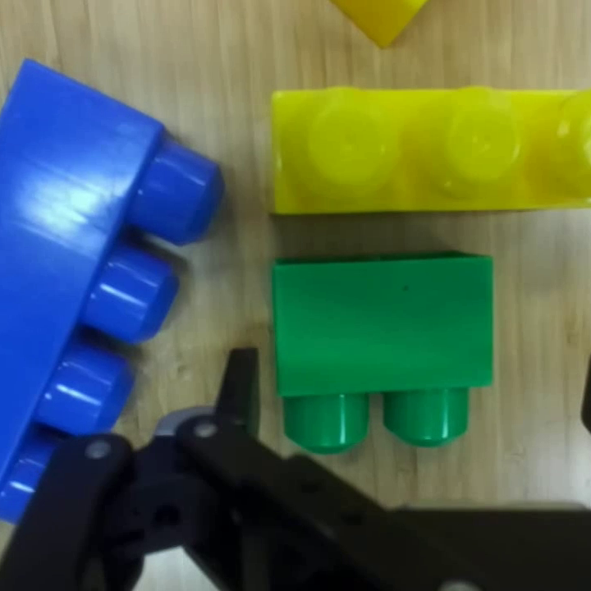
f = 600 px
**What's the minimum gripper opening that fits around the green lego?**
6.0 cm

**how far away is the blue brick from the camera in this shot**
16.2 cm

